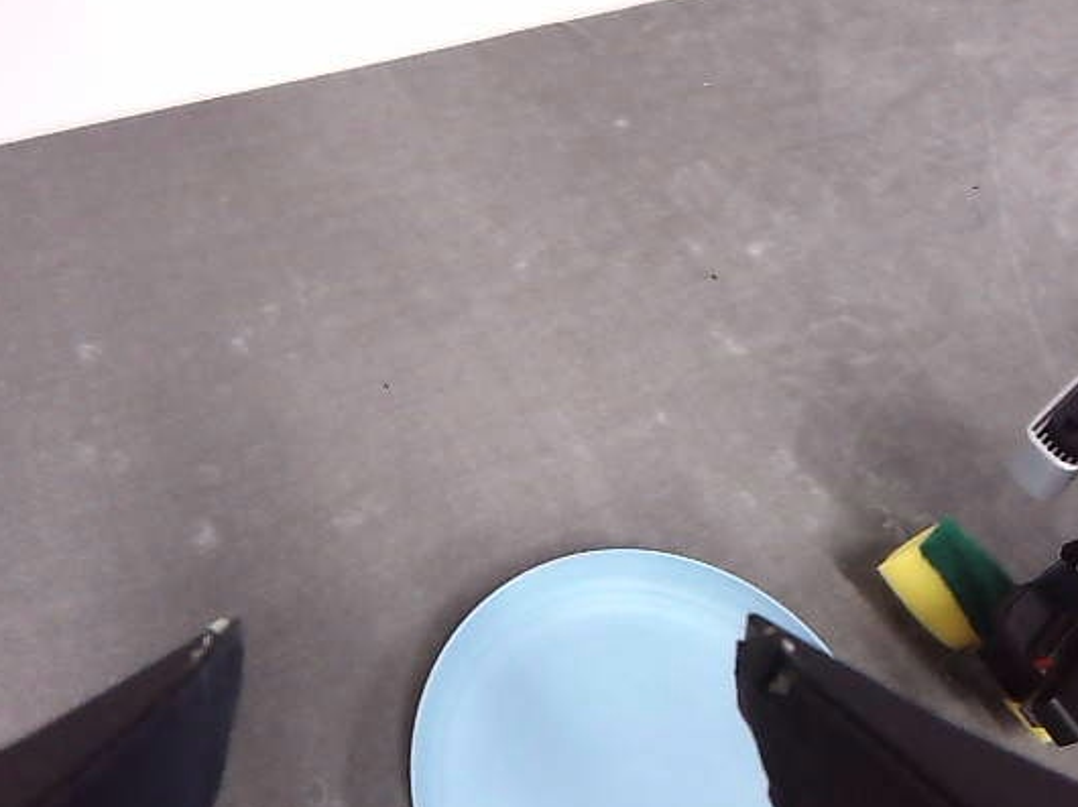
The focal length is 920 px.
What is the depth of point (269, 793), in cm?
39.4
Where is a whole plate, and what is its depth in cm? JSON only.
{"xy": [590, 805], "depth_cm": 39.5}
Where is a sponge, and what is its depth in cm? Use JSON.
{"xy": [948, 582], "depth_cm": 42.8}
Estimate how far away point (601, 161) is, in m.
0.656
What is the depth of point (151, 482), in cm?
48.0
